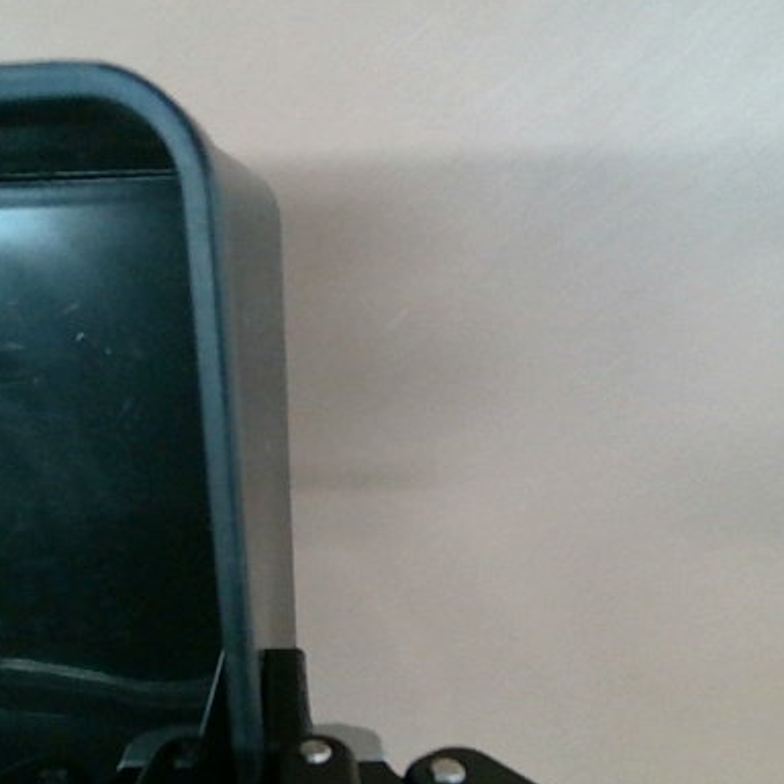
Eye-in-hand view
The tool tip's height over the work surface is 13.2 cm.
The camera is 26.9 cm above the work surface.
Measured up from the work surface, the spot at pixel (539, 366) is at 0.0 cm.
